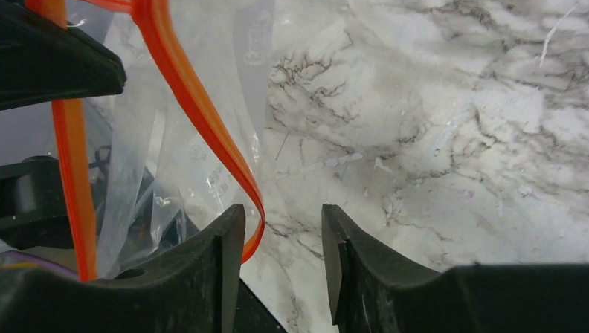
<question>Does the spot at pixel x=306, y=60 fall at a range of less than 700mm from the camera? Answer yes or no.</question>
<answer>yes</answer>
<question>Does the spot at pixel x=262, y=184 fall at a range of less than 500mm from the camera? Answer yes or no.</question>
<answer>yes</answer>
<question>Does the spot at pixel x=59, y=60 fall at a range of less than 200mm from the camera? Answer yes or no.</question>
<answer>yes</answer>
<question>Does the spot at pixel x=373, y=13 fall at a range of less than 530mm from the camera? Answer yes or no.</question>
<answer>yes</answer>
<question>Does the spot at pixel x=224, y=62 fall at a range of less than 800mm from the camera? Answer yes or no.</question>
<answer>yes</answer>
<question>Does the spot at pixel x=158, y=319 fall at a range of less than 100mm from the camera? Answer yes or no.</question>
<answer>yes</answer>
